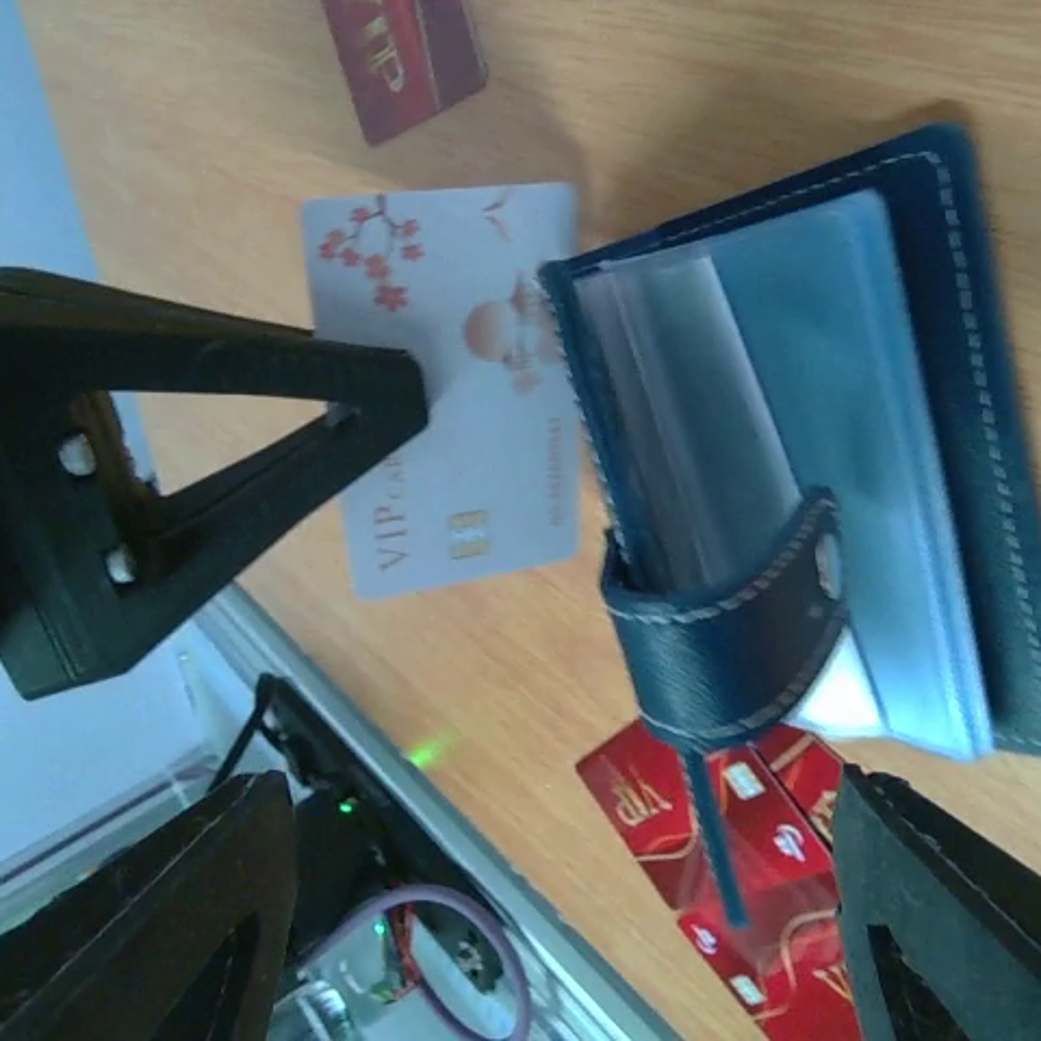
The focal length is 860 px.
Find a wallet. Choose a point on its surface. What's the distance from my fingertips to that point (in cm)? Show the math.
Where the fingertips would meet: at (563, 816), depth ~ 9.5 cm
Wallet: at (788, 356), depth ~ 13.8 cm
Ahead = object depth - fingertip depth = 13.8 - 9.5 = 4.3 cm
Right of the fingertips ~ 3.7 cm
Down from the fingertips ~ -5.9 cm
Straight-line distance = sqrt(ahead**2 + right**2 + down**2) = sqrt(4.3**2 + 3.7**2 + (-5.9)**2) = 8.2 cm
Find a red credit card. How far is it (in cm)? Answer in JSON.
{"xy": [413, 59], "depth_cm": 19.5}
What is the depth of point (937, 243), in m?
0.121
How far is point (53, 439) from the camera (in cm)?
13.2
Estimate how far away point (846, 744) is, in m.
0.181
